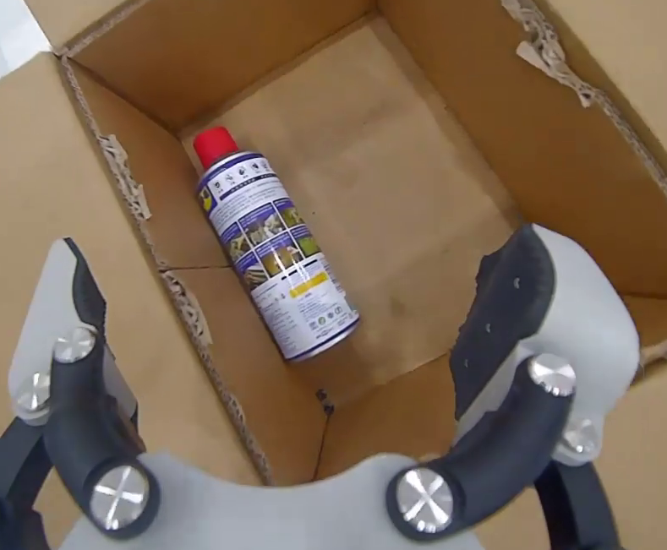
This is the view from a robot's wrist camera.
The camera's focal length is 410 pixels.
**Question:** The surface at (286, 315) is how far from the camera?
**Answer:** 29.1 centimeters.

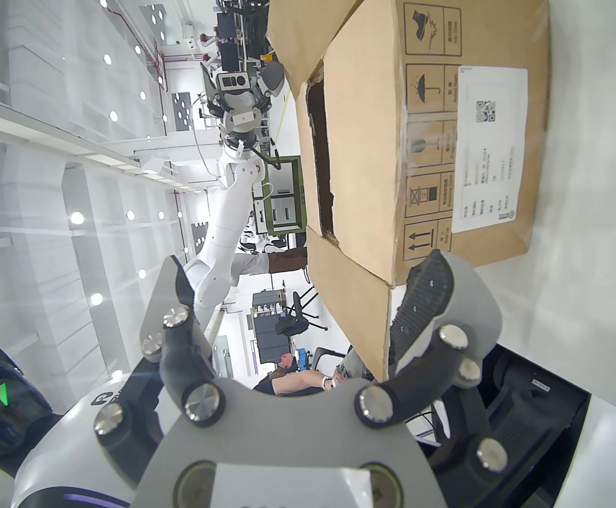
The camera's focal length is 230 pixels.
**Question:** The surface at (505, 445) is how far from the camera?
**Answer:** 51.1 centimeters.

